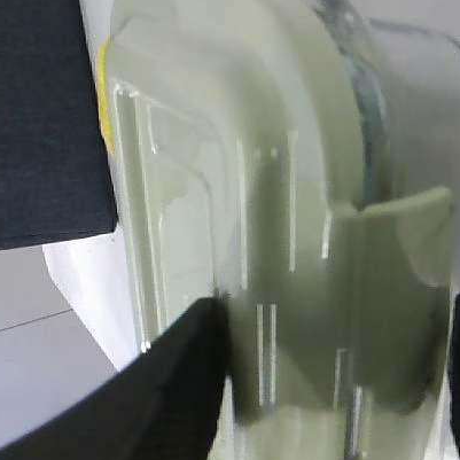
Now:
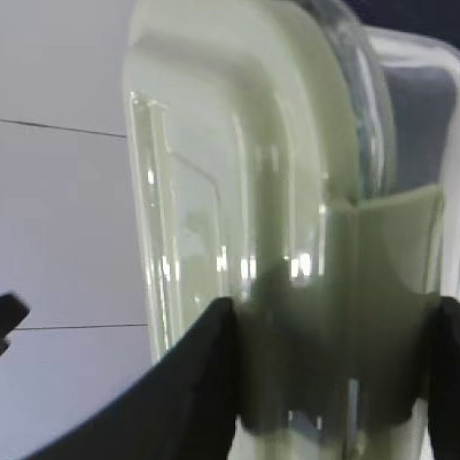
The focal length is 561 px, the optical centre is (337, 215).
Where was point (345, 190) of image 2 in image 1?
moved
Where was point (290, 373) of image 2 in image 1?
moved
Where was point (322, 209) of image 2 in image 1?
moved
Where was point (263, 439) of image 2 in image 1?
moved
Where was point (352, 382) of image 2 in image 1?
moved
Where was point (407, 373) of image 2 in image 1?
on the gripper
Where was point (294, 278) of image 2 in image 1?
moved
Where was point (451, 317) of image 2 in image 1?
on the gripper
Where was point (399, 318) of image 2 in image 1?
moved
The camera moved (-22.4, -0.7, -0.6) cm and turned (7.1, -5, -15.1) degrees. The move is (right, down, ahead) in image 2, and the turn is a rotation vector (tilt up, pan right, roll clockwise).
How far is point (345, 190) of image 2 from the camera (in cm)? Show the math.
Same point in image 1: it moved, so can't triangulate
Estimated depth ≈ 8.9 cm
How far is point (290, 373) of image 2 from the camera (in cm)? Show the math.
Same point in image 1: it moved, so can't triangulate
Estimated depth ≈ 10.4 cm
